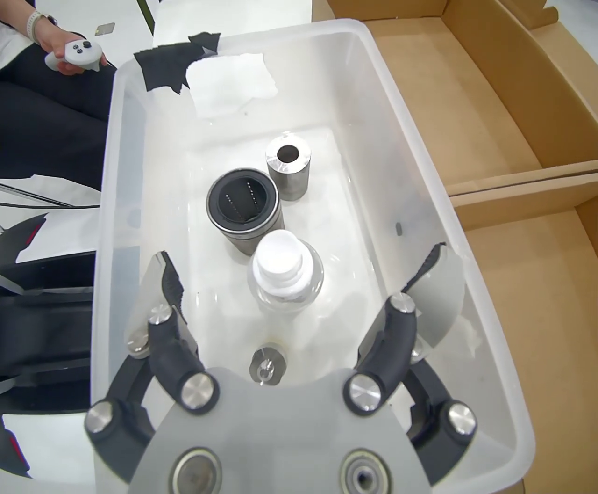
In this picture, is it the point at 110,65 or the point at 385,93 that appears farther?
the point at 110,65

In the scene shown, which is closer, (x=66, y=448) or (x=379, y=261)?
(x=379, y=261)

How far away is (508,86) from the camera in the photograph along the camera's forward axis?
24.1 cm

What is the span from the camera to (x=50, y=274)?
48.8cm

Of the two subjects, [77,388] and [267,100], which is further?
[77,388]

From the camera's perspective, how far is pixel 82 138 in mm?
432

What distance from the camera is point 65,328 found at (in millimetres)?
461

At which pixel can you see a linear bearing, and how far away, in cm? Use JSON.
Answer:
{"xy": [291, 182], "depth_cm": 19.2}

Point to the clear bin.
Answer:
(411, 140)

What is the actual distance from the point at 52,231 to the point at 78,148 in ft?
0.639

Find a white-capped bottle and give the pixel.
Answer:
[281,266]

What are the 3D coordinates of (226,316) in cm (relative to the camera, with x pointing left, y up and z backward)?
(5.7, -6.8, -19.7)

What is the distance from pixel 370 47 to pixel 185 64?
0.461 ft

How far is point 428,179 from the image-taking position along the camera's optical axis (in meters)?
0.120

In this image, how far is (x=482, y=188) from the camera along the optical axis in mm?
153

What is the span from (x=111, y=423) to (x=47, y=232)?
63.4cm

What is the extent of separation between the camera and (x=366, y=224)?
0.214m

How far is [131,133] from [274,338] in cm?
19.3

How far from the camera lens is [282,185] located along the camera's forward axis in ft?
0.649

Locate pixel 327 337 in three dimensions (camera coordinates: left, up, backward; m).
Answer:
(-0.031, -0.084, -0.189)
